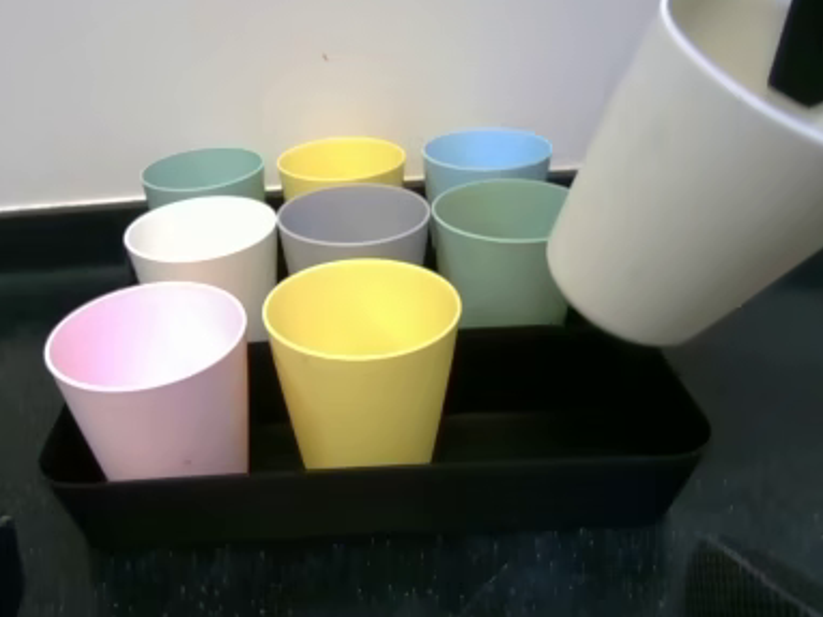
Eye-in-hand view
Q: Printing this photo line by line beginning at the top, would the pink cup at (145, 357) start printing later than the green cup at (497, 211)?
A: yes
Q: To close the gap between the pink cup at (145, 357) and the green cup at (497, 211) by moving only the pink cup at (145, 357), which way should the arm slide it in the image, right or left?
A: right
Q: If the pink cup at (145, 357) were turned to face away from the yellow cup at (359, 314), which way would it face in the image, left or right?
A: left
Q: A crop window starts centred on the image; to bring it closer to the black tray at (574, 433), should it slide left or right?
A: right
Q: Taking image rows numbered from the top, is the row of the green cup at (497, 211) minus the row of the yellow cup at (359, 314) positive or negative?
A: negative
